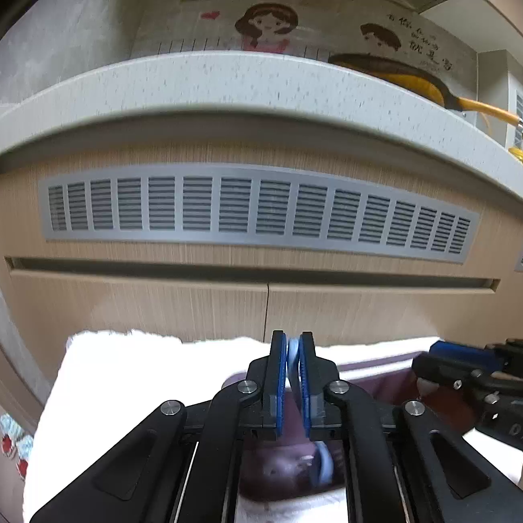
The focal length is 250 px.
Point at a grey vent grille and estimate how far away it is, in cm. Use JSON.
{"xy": [257, 209], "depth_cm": 24.0}
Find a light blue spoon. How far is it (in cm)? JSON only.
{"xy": [293, 354], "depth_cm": 11.5}
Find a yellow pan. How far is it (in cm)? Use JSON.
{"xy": [410, 81], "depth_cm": 33.0}
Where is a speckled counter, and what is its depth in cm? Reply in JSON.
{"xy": [209, 93], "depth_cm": 15.9}
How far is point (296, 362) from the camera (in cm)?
11.4
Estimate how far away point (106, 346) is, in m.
0.254
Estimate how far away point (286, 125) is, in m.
0.204
